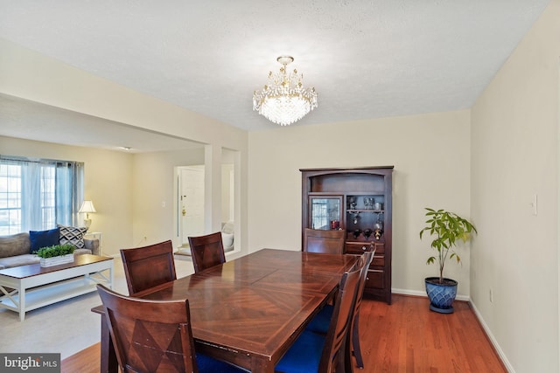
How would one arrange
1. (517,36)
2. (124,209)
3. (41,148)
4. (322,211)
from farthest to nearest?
(124,209) → (41,148) → (322,211) → (517,36)

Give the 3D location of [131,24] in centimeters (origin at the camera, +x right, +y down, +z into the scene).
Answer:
(-91, -100, 191)

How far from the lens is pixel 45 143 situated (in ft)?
18.6

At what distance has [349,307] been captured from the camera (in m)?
1.63

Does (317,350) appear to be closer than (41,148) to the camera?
Yes

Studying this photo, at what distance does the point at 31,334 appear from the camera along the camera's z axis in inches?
119

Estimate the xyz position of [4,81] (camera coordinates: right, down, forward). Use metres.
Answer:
(-1.84, -0.70, 2.07)

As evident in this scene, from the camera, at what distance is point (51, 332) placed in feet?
10.1

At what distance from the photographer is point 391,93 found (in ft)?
10.7

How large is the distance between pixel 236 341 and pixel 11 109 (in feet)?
12.8

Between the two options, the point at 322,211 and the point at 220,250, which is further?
the point at 322,211

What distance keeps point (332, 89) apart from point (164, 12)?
178 cm

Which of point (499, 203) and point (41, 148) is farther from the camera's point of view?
point (41, 148)

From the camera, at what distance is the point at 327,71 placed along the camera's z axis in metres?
2.64

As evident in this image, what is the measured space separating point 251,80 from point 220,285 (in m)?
1.84

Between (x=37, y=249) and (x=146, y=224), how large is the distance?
2.24 metres

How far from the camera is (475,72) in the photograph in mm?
2693

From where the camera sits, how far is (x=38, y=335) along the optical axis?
301 cm

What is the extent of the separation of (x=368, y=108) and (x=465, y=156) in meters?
1.36

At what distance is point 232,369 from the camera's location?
1.57m

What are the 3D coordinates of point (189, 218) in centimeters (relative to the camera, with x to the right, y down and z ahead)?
(-205, 73, 700)

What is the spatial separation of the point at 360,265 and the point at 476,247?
2.32 metres

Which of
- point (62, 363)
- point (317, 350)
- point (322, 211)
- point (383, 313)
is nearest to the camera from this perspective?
point (317, 350)
